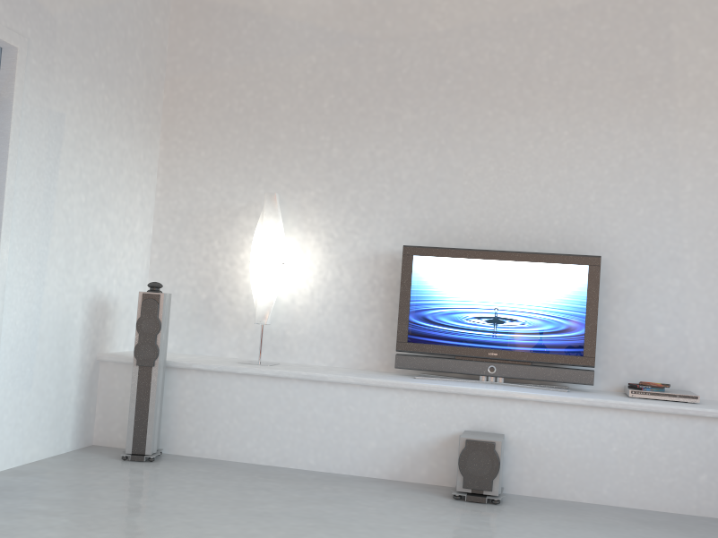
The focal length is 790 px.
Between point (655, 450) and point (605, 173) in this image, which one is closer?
point (655, 450)

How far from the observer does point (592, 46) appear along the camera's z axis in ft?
18.5

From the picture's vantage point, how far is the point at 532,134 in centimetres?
569

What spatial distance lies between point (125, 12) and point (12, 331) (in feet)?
8.09

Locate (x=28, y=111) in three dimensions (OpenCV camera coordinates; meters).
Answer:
(-1.97, -0.94, 4.79)

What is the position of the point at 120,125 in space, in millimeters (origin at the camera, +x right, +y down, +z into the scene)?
(-1722, -1037, 5794)

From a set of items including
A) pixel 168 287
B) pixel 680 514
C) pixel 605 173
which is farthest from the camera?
pixel 168 287

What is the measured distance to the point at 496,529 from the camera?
416cm

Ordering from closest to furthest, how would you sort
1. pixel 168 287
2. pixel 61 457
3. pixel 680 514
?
1. pixel 680 514
2. pixel 61 457
3. pixel 168 287

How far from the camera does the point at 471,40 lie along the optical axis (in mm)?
5839

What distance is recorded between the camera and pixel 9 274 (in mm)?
4715

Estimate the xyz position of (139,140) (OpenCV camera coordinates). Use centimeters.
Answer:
(-166, -97, 606)

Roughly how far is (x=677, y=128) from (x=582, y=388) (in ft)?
6.31

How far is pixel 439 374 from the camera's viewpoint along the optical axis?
5.75m

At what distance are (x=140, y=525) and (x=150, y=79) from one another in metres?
3.61

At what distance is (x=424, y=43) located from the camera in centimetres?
592

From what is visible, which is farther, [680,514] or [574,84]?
[574,84]

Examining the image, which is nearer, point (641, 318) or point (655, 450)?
point (655, 450)

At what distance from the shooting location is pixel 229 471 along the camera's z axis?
5127 mm

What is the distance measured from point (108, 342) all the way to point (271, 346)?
1173 mm

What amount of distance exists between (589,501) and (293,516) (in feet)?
6.31

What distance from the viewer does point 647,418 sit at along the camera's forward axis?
484 centimetres

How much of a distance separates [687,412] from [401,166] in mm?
2607
